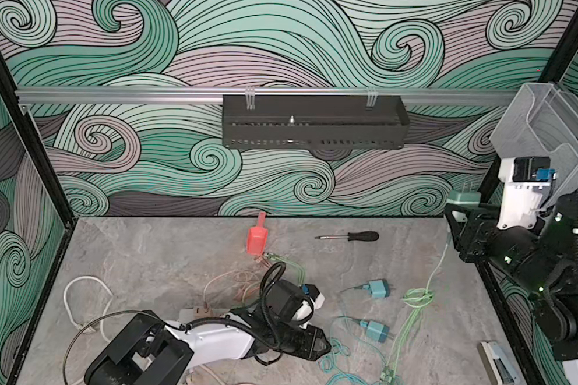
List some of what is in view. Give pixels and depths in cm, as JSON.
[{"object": "black handle screwdriver", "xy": [352, 236], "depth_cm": 118.2}]
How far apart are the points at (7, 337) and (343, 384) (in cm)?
77.3
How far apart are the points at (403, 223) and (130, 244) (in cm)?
78.3
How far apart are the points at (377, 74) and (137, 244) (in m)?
0.745
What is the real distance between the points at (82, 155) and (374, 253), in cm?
82.3
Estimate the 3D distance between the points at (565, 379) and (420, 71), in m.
0.744
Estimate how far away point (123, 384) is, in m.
0.511
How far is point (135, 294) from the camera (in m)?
1.078
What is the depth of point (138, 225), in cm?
122.6
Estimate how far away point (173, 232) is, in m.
1.204
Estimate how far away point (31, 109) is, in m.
1.008
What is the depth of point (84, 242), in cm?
118.1
